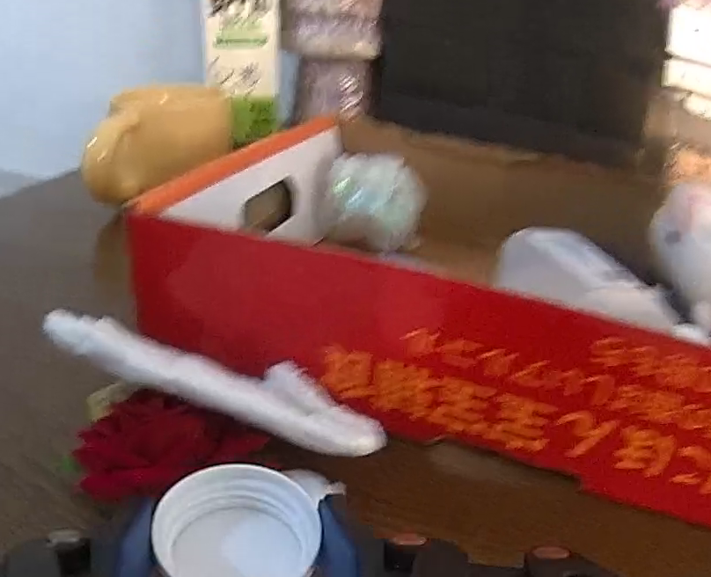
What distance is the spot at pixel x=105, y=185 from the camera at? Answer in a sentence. The depth of the spot at pixel x=105, y=185 is 429 millimeters.
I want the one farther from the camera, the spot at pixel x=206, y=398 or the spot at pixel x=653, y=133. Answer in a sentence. Between the spot at pixel x=206, y=398 and the spot at pixel x=653, y=133, the more distant from the lens is the spot at pixel x=653, y=133.
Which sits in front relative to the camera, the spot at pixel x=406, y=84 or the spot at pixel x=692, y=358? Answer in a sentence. For the spot at pixel x=406, y=84 versus the spot at pixel x=692, y=358, closer to the camera is the spot at pixel x=692, y=358.
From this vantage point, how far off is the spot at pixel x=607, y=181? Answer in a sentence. The distance between the lens and the spot at pixel x=607, y=181 is 392 millimeters.
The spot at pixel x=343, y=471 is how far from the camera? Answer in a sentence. The spot at pixel x=343, y=471 lies at roughly 226 millimeters from the camera.
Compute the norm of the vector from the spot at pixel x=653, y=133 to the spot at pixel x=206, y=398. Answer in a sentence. The real-world distance between the spot at pixel x=653, y=133 and the spot at pixel x=206, y=398 is approximately 504 millimeters.
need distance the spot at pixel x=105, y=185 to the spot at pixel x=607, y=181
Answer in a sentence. As the crow flies, the spot at pixel x=105, y=185 to the spot at pixel x=607, y=181 is 335 millimeters.
